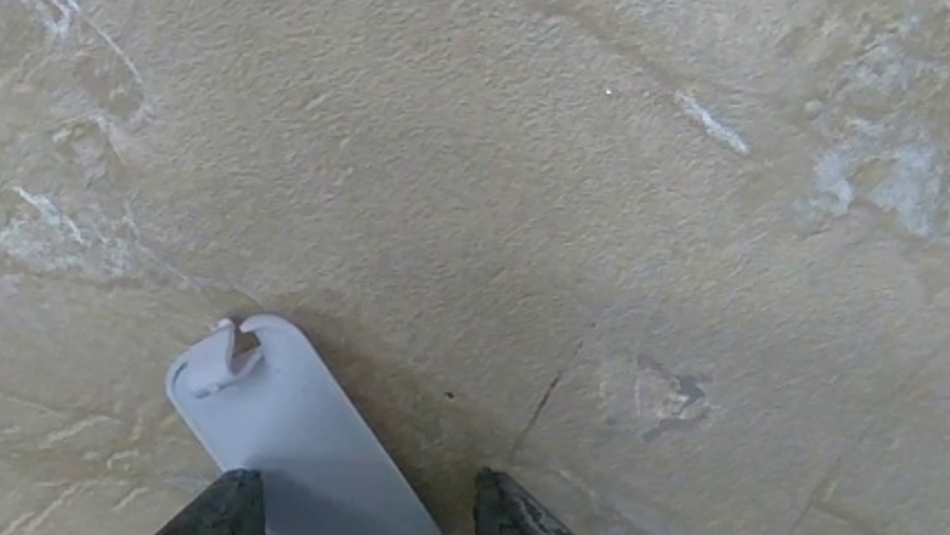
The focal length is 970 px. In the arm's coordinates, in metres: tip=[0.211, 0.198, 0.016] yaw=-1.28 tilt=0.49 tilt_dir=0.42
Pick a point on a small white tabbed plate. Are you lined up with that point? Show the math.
Small white tabbed plate: at (262, 402)
Going straight down, the gripper lands at: (369, 494)
Offset right in the picture ≈ -0.017 m
Offset up in the picture ≈ 0.014 m
Picture right, in the arm's axes = (cos(yaw), sin(yaw)) = (cos(-1.28), sin(-1.28)) = (0.287, -0.958)
Picture up, in the arm's axes = (-sin(yaw), cos(yaw)) = (0.958, 0.287)
Move = offset right × picture right + offset up × picture up = -0.017 × (0.287, -0.958) + 0.014 × (0.958, 0.287) = (0.009, 0.020) m
New position = tip + move = (0.211, 0.198) + (0.009, 0.020) = (0.220, 0.218) m
Distance to move = √(0.009² + 0.020²) = 0.022 m
Lined up (within 0.02 m)? 0.022 ≥ 0.02, so no
